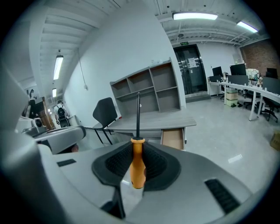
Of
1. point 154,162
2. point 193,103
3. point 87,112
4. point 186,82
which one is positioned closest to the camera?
point 154,162

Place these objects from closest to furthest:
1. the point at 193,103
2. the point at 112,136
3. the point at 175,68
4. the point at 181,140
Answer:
the point at 181,140 < the point at 175,68 < the point at 112,136 < the point at 193,103

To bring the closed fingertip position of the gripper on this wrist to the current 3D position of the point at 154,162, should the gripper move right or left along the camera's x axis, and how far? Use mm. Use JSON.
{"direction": "right", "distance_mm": 26}

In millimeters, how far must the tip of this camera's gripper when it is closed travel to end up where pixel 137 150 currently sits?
15

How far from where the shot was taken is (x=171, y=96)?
2.652 feet

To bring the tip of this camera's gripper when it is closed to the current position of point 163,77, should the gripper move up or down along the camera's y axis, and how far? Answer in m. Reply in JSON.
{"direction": "up", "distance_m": 0.466}

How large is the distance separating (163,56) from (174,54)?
0.479 ft

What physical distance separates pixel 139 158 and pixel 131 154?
1.6 centimetres

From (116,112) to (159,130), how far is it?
88.5 centimetres

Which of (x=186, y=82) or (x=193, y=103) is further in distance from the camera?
(x=186, y=82)

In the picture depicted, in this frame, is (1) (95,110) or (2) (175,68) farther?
(1) (95,110)

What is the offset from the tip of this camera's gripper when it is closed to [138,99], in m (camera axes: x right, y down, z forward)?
(0.006, -0.072, 0.013)

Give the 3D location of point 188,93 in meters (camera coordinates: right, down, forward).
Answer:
(2.500, -0.849, 2.927)

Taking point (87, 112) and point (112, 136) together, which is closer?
point (112, 136)

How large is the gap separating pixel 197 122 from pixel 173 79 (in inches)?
53.84

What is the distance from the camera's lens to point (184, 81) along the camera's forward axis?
2.769 meters

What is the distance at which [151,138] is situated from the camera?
101.2 cm

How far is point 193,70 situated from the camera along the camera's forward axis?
238.4 cm

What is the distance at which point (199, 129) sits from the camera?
43.36 inches

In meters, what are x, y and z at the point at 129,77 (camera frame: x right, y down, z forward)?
(-0.143, -0.436, 0.826)

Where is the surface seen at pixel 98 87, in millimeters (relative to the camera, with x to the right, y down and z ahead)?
(-866, -481, 1215)

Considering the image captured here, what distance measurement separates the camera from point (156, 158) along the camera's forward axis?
0.068 metres

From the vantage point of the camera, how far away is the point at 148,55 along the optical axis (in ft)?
2.324

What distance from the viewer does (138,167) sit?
4.01 inches

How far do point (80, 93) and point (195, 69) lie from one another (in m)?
4.821

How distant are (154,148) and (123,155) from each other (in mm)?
44

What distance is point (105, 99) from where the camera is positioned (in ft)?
3.107
